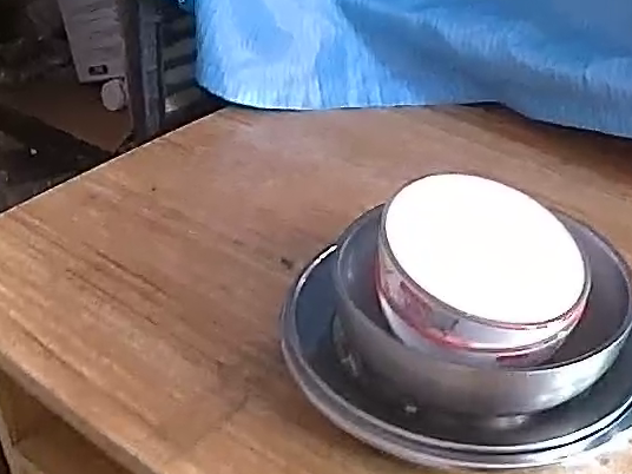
Sliding the camera sideways to centre the steel bowl at (429, 379), which way should it move, left or right? right
To get the steel bowl at (429, 379) out of the picture by the longest sideways route, do I slide it right or left? left
